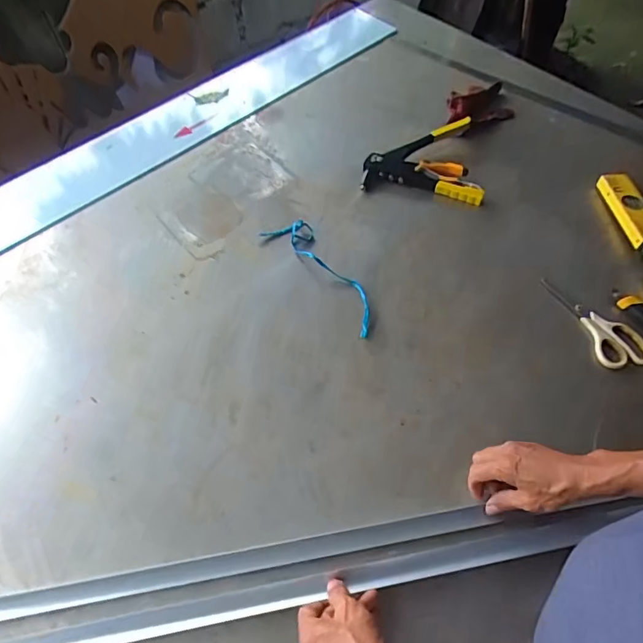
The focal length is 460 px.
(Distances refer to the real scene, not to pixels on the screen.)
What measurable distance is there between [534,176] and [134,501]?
3.308ft

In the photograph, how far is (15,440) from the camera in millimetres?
655

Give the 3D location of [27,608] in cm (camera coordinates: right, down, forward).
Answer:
(-34.8, 34.0, 54.3)

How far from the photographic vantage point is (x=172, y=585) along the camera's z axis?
548mm

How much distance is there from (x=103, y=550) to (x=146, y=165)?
2.527 ft

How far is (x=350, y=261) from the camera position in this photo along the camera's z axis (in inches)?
30.93

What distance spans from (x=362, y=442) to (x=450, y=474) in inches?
4.94

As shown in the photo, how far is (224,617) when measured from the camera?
0.53m

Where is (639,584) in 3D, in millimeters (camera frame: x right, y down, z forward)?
(216, 179, 311)

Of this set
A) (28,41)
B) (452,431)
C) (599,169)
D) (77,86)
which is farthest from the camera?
(77,86)

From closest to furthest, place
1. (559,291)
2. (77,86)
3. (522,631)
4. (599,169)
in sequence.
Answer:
(522,631)
(559,291)
(599,169)
(77,86)

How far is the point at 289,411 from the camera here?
66.4 cm

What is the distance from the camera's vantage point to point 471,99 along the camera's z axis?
3.423ft

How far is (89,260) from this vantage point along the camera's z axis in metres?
0.83

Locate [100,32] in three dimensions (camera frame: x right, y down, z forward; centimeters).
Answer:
(-68.2, -89.2, 141.4)

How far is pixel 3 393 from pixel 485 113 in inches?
43.01

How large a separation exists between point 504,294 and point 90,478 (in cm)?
68.7

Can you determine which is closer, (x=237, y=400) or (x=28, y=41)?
(x=237, y=400)

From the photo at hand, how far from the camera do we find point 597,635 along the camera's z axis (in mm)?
329

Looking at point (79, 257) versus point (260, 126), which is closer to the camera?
point (79, 257)

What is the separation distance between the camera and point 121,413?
0.68m

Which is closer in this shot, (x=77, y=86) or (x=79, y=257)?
(x=79, y=257)

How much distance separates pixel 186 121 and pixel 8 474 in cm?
76.2
